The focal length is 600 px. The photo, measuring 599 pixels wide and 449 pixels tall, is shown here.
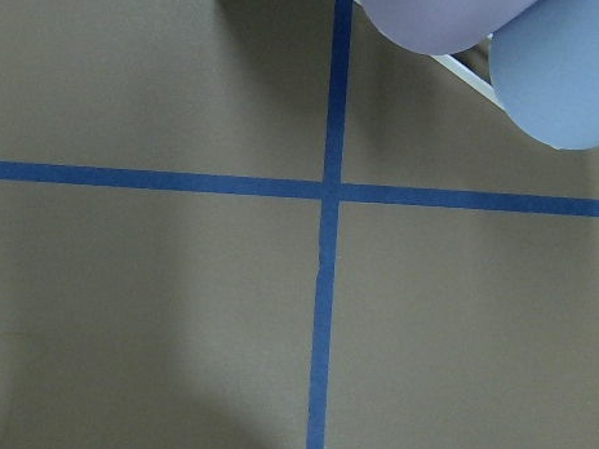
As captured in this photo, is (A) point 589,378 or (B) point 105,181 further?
(A) point 589,378

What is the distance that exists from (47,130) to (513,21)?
0.243m

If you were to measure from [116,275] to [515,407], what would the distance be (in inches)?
9.37

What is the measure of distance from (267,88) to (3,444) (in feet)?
0.808

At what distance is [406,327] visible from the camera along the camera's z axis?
344 millimetres

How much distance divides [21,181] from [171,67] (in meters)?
0.104

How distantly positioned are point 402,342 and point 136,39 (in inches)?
8.89

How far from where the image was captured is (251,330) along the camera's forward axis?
1.106 feet

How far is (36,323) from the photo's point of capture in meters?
0.327

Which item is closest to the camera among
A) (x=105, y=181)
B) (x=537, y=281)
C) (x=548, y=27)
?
(x=548, y=27)

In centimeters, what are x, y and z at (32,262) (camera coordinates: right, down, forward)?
(-14.7, 2.1, 32.5)

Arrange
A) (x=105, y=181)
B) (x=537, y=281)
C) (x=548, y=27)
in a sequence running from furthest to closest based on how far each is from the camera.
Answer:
(x=537, y=281) > (x=105, y=181) > (x=548, y=27)

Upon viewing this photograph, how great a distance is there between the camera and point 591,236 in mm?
349

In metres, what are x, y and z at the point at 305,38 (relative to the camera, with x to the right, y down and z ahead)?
(0.003, -0.104, 0.330)

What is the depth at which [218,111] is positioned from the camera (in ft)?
1.078

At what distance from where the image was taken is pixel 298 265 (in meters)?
0.337

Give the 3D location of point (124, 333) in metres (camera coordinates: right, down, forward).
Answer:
(-0.097, 0.061, 0.332)

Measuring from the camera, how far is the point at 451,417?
1.144ft

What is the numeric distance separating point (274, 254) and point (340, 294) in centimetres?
4.4

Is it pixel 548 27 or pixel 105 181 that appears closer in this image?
pixel 548 27

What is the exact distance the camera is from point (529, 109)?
0.262 meters

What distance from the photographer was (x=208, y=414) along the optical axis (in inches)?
13.30

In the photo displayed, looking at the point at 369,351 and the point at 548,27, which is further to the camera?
the point at 369,351
